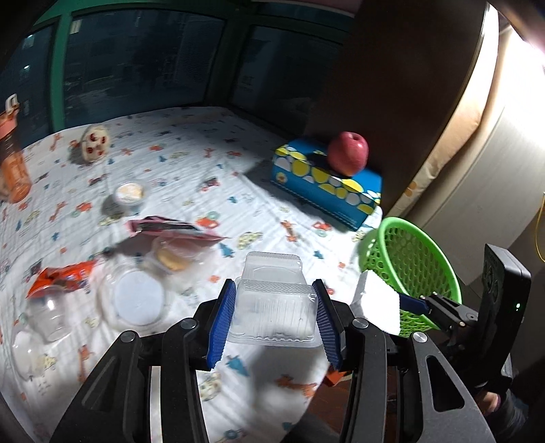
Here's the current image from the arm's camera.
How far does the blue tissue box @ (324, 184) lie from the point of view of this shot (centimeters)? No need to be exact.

38

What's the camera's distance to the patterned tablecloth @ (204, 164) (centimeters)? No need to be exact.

44

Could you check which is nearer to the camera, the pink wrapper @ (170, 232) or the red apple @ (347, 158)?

pink wrapper

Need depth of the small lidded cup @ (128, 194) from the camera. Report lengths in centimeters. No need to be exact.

28

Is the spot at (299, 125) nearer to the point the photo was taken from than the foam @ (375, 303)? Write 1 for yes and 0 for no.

0

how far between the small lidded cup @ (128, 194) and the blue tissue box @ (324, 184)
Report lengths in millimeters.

349

